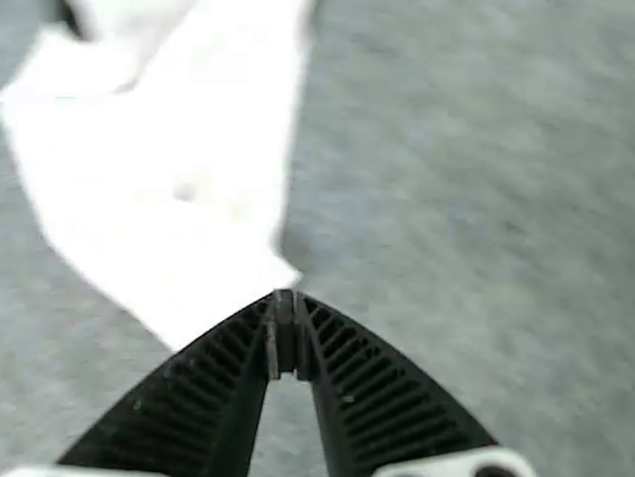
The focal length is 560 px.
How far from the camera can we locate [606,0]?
0.236 m

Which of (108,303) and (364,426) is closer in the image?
(364,426)

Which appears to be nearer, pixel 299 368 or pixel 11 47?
pixel 299 368

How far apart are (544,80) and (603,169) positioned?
0.050m

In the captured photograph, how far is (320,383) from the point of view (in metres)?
0.103

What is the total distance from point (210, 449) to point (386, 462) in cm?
2.6

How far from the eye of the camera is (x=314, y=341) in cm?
11.2

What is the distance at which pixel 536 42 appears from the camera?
238mm

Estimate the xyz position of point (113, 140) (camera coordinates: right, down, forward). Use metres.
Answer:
(-0.087, -0.042, 0.237)

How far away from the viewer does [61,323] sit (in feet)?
0.845

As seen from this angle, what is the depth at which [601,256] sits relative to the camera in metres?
0.262

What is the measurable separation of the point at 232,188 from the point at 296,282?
0.053 m

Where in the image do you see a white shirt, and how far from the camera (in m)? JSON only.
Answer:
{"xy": [172, 173], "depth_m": 0.242}

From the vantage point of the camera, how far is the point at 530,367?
0.273 metres

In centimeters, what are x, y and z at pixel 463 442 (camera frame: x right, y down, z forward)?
(2.2, 3.1, 8.6)

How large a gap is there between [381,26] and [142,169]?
120 millimetres

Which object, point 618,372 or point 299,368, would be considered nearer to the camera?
point 299,368

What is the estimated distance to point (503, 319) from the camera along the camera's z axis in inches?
10.51
